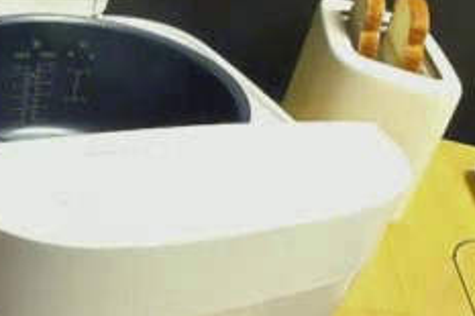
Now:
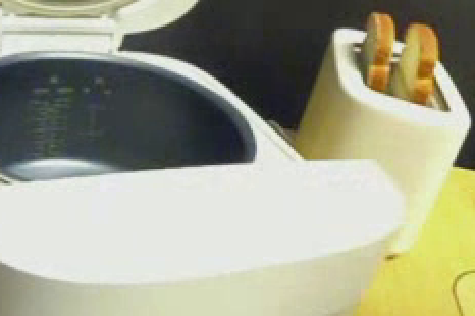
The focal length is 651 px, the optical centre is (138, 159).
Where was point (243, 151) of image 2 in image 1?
[235, 112]
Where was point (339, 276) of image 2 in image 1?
[339, 241]
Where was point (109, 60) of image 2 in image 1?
[93, 23]
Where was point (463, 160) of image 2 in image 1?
[452, 130]
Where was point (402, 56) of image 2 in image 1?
[392, 24]
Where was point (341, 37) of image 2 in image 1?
[329, 5]
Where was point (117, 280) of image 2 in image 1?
[112, 244]
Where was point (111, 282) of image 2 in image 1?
[105, 246]
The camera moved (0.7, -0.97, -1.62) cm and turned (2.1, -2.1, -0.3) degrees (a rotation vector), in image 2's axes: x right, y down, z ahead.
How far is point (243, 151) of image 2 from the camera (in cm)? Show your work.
Same point in image 1: (235, 112)
Lens distortion: too large to triangulate
Depth ≈ 42.5 cm
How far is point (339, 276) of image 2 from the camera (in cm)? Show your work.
Same point in image 1: (339, 241)
Lens distortion: too large to triangulate
Depth ≈ 29.5 cm
